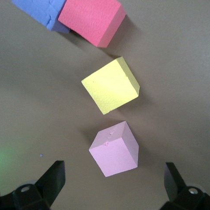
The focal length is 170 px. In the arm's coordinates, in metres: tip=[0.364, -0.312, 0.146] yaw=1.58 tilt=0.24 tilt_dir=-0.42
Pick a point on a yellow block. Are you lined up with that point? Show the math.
Yellow block: at (110, 85)
Going straight down, the gripper lands at: (128, 115)
Error right in the image ≈ -0.017 m
Error up in the image ≈ 0.067 m
Image right, in the arm's axes = (cos(yaw), sin(yaw)) = (cos(1.58), sin(1.58)) = (-0.009, 1.000)
Image up, in the arm's axes = (-sin(yaw), cos(yaw)) = (-1.000, -0.009)
Move = error right × image right + error up × image up = -0.017 × (-0.009, 1.000) + 0.067 × (-1.000, -0.009) = (-0.067, -0.018) m
New position = tip + move = (0.364, -0.312) + (-0.067, -0.018) = (0.297, -0.330) m
Distance to move = √((-0.067)² + (-0.018)²) = 0.069 m
Lined up (within 0.02 m)? 0.069 ≥ 0.02, so no
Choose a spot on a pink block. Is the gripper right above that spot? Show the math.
Pink block: at (114, 149)
Going straight down, the gripper lands at: (128, 115)
Error right in the image ≈ -0.016 m
Error up in the image ≈ -0.035 m
Image right, in the arm's axes = (cos(yaw), sin(yaw)) = (cos(1.58), sin(1.58)) = (-0.009, 1.000)
Image up, in the arm's axes = (-sin(yaw), cos(yaw)) = (-1.000, -0.009)
Move = error right × image right + error up × image up = -0.016 × (-0.009, 1.000) + (-0.035) × (-1.000, -0.009) = (0.035, -0.016) m
New position = tip + move = (0.364, -0.312) + (0.035, -0.016) = (0.399, -0.328) m
Distance to move = √(0.035² + (-0.016)²) = 0.038 m
Lined up (within 0.02 m)? 0.038 ≥ 0.02, so no
